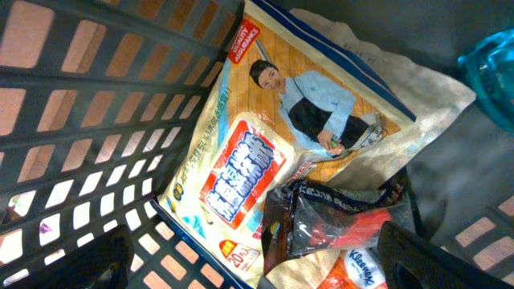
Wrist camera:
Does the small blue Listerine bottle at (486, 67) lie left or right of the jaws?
right
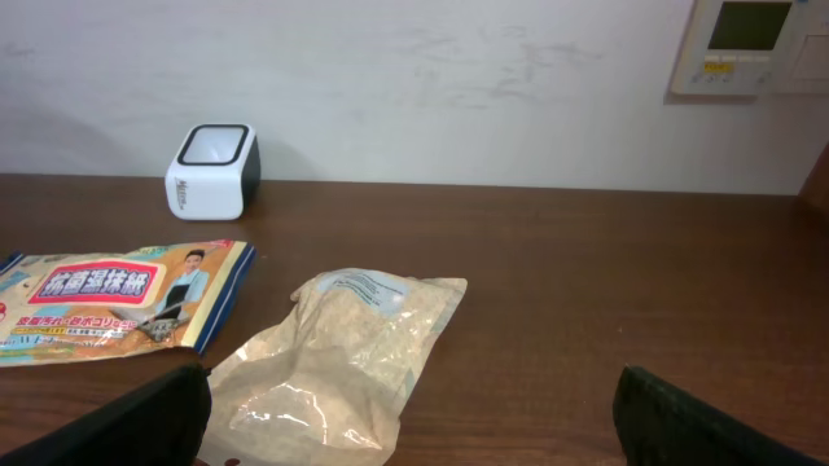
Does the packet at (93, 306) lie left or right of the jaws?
left
